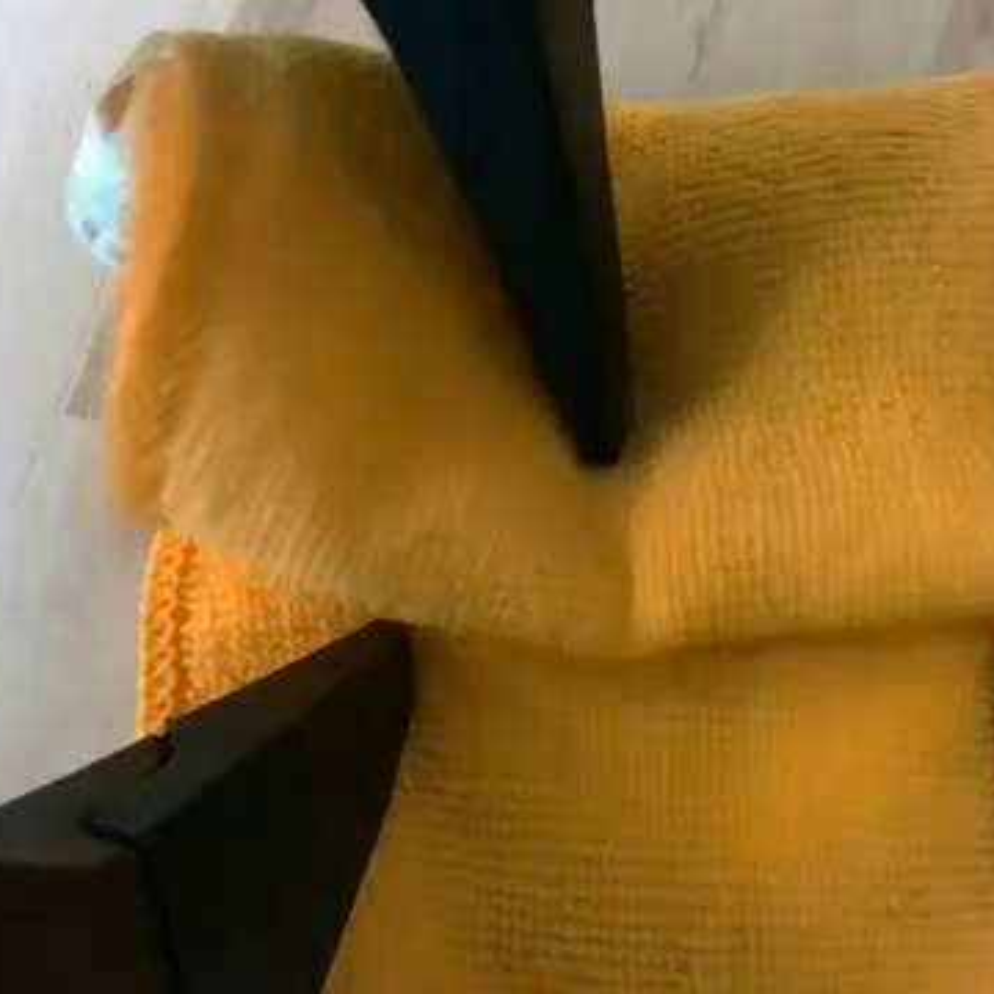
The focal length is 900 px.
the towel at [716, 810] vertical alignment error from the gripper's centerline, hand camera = Down: 1.0 cm
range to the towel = 9.9 cm
